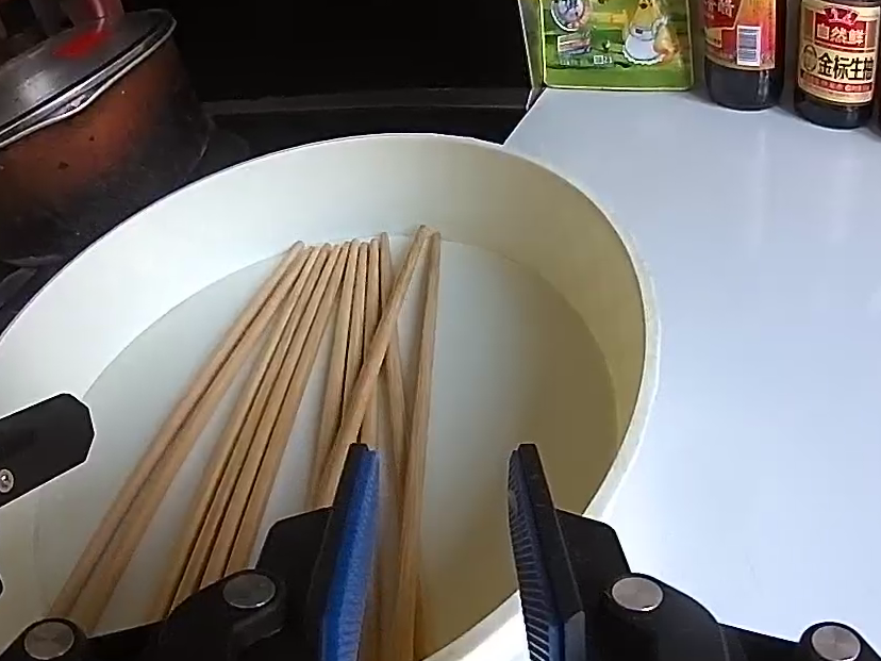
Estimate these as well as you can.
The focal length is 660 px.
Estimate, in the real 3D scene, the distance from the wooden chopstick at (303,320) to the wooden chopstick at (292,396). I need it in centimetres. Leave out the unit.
4.8

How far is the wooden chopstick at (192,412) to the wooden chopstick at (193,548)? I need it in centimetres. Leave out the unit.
7.5

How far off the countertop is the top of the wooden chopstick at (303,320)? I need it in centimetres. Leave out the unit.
3.0

